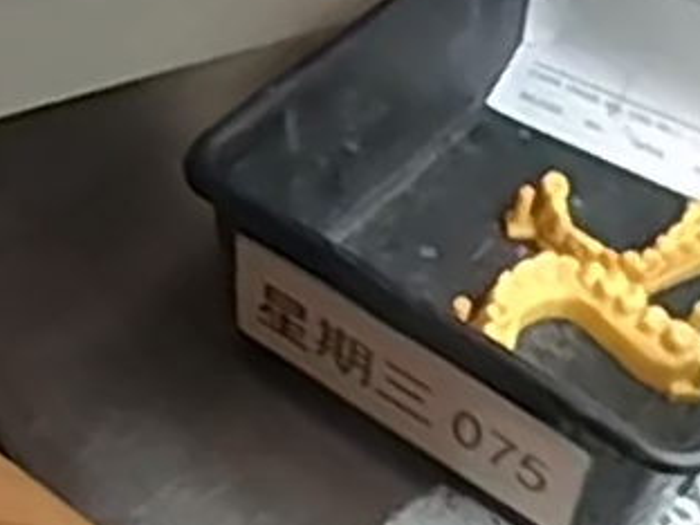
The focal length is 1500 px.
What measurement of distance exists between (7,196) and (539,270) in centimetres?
17.1

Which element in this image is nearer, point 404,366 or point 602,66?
point 404,366

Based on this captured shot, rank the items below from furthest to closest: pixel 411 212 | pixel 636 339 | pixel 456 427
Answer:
pixel 411 212 → pixel 636 339 → pixel 456 427

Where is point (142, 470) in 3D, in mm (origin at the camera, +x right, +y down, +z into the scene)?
(-57, 57, 409)

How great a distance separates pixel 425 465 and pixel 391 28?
135mm

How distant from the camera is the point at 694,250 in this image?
0.47 metres

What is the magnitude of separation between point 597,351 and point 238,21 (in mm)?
190

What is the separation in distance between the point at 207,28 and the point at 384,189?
10.0 centimetres

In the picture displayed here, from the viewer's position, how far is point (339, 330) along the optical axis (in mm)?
406

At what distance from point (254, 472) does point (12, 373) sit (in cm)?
8.1

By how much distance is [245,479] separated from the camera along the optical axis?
0.41 m

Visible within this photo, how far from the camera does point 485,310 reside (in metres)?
0.44

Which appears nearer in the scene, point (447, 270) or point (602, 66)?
point (447, 270)

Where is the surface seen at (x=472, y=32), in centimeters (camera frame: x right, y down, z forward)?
(4.0, -7.5, 49.5)

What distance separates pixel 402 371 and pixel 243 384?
0.06 metres

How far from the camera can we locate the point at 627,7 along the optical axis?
0.50 m

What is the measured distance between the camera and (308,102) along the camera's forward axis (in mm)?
430

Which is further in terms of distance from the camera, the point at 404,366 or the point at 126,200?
the point at 126,200

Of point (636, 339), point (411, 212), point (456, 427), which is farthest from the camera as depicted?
point (411, 212)

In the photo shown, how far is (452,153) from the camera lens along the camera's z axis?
20.32 inches

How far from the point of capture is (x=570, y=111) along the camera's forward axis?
0.53 meters

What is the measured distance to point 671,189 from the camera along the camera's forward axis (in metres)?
0.51

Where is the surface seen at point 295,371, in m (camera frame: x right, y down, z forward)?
(-0.016, 0.031, 0.428)
